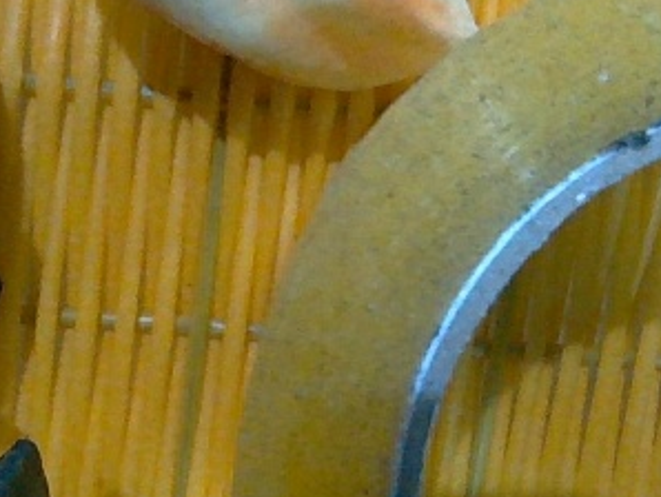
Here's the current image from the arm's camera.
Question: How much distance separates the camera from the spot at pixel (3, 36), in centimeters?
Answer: 12.8 centimeters

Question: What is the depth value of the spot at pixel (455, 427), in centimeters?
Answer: 13.5 centimeters

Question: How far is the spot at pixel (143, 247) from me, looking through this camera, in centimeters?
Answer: 13.2 centimeters

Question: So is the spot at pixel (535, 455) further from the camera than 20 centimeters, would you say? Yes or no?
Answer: no

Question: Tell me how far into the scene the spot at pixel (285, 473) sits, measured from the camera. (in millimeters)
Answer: 80 millimeters

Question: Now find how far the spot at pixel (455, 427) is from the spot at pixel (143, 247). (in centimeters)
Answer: 5.5 centimeters

